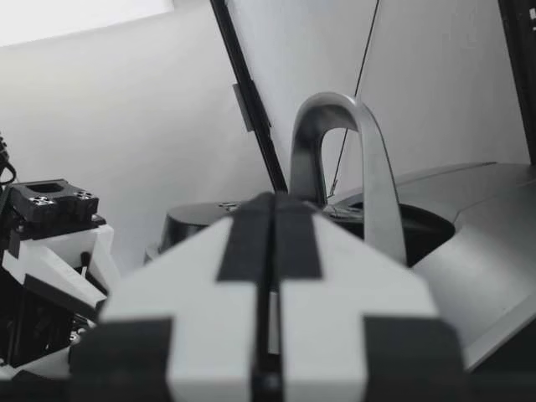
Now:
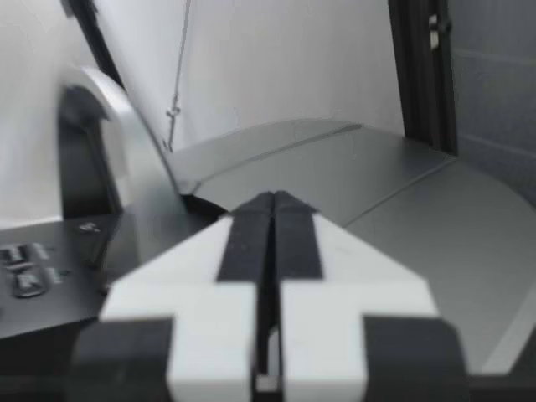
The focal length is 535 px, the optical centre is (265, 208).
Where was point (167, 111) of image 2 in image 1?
hidden
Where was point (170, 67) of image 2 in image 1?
[331, 160]
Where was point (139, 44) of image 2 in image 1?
hidden
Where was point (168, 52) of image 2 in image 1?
[330, 147]
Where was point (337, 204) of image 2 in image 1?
[476, 190]
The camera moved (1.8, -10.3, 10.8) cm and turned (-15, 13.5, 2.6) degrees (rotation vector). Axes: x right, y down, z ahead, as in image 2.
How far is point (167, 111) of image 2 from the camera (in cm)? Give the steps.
In image 1: hidden, so can't triangulate
Depth ≈ 65.6 cm
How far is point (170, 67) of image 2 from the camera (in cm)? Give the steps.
In image 1: (331, 160)
Lens distortion: small
Corrected for the turn = (331, 160) rotated by (15, -13.5, -2.6) degrees = (198, 11)
Disparity in y = 11 - 67 = -56 px
Pixels from centre = 11 - 208 = -197 px
Depth = (focal length · move down - pixels from centre · move ahead) / disparity = (535 · (-10.3) - (-197) · 10.8) / (-56) = (-5510.5 - (-2127.6)) / (-56) = -3382.9 / (-56) = 60.4 cm
